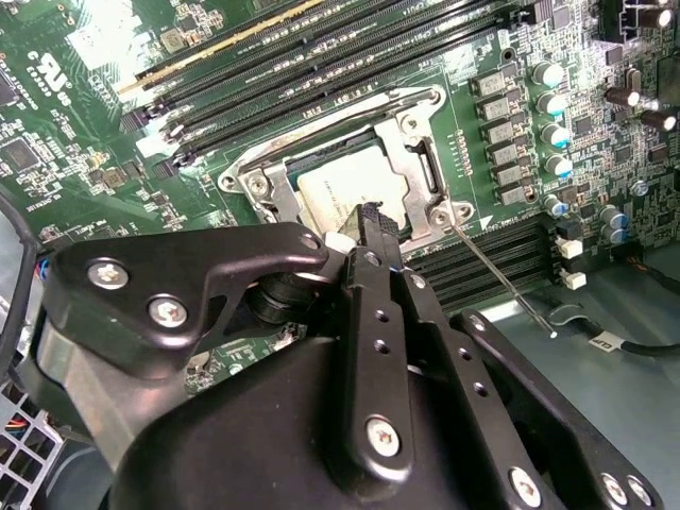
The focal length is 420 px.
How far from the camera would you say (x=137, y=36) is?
15.4 cm

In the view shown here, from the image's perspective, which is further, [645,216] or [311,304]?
[645,216]

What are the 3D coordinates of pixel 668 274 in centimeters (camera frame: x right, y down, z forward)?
(16.4, 1.1, 20.6)

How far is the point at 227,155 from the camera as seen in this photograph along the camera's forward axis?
0.178 meters

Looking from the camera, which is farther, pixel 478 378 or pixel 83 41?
pixel 83 41

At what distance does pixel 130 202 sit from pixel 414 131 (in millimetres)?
128

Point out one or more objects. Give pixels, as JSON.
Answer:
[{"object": "thin lever", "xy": [504, 276]}]

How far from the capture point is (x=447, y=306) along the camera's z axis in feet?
0.745

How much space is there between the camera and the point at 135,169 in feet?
0.581

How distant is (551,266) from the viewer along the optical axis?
20.4 centimetres

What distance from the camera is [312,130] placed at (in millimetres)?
174

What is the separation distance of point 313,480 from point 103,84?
0.541 ft

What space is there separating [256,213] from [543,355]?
151 millimetres

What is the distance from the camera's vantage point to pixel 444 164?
186 mm

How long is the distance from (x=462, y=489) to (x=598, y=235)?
18.5 centimetres

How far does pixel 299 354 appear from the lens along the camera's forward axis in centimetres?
8.4

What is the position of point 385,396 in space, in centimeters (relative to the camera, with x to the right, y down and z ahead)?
(0.8, 2.5, 7.3)
